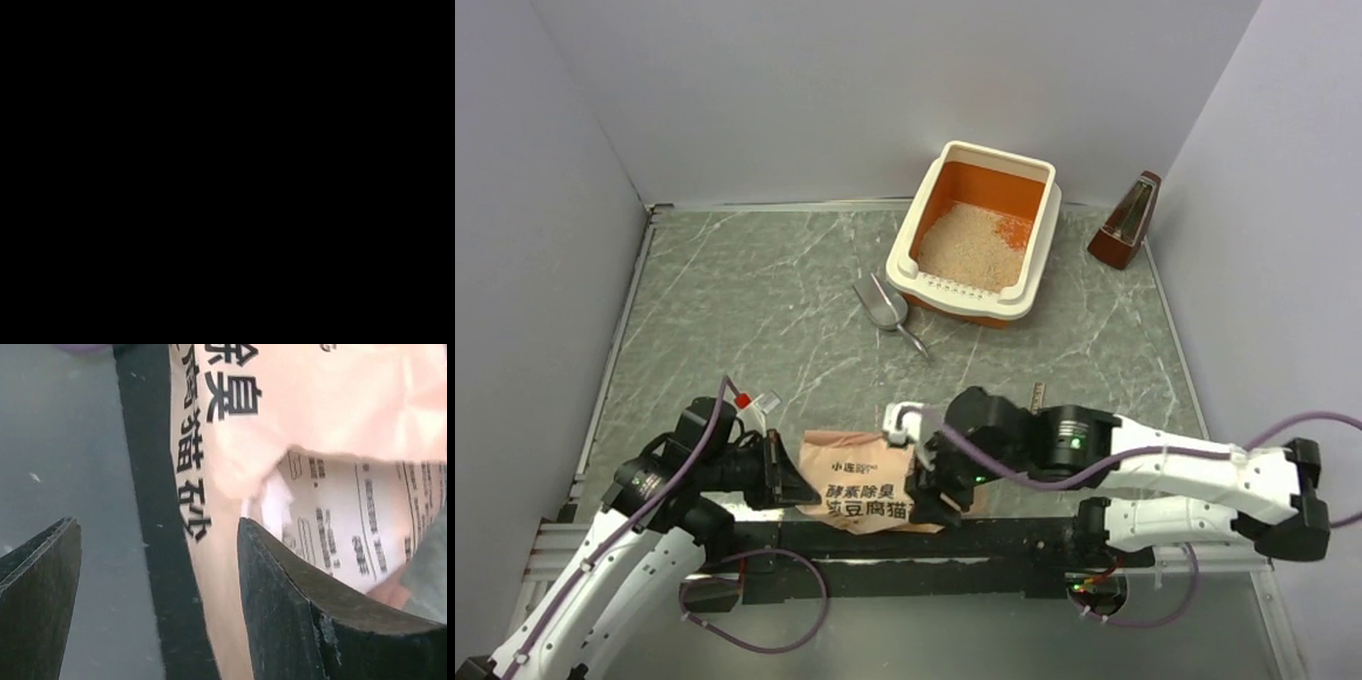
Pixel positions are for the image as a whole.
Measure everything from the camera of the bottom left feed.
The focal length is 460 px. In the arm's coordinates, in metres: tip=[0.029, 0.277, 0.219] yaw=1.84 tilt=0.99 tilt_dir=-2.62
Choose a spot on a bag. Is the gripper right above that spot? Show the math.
Bag: pixel (317, 369)
Where the gripper would land: (207, 522)
Offset right in the picture ~ 0.046 m
Offset up in the picture ~ 0.066 m
Picture right, in the arm's axes = (cos(yaw), sin(yaw)) = (cos(1.84), sin(1.84)) = (-0.266, 0.964)
Picture up, in the arm's axes = (-sin(yaw), cos(yaw)) = (-0.964, -0.266)
Move = offset right * picture right + offset up * picture up = 0.046 * (-0.266, 0.964) + 0.066 * (-0.964, -0.266) = (-0.076, 0.027) m
New position = tip + move = (0.029, 0.277) + (-0.076, 0.027) = (-0.047, 0.304) m
Length of the move = sqrt((-0.076)**2 + 0.027**2) = 0.081 m
Lined up (within 0.02 m)? 0.081 >= 0.02, so no
